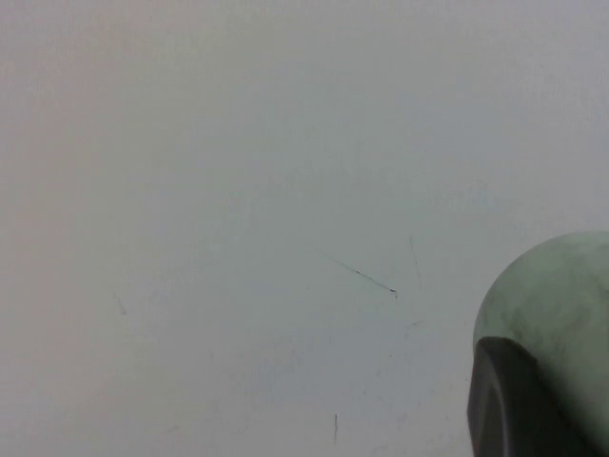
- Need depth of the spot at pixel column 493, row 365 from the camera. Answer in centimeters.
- 10.3 centimeters
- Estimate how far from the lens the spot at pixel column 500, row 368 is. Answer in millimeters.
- 99 millimeters
